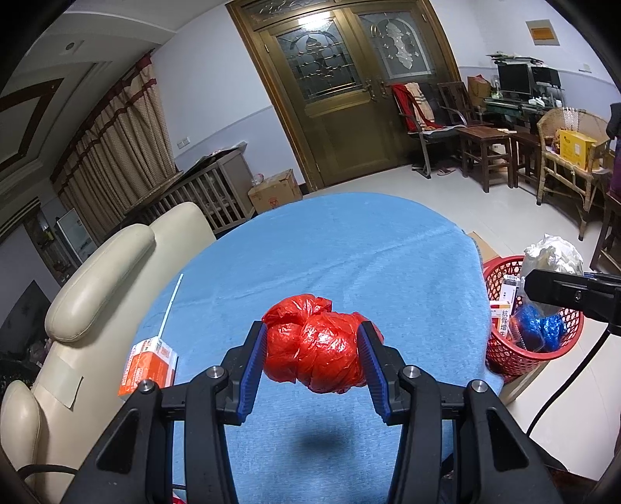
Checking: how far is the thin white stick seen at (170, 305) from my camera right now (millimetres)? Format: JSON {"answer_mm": 598}
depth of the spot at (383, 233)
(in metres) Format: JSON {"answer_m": 0.501}
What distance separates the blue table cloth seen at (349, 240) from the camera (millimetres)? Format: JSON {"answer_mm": 526}
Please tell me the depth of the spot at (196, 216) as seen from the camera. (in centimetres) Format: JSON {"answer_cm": 100.8}
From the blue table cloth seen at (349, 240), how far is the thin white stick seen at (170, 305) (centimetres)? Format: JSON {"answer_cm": 52.8}
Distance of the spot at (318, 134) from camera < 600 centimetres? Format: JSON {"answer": true}
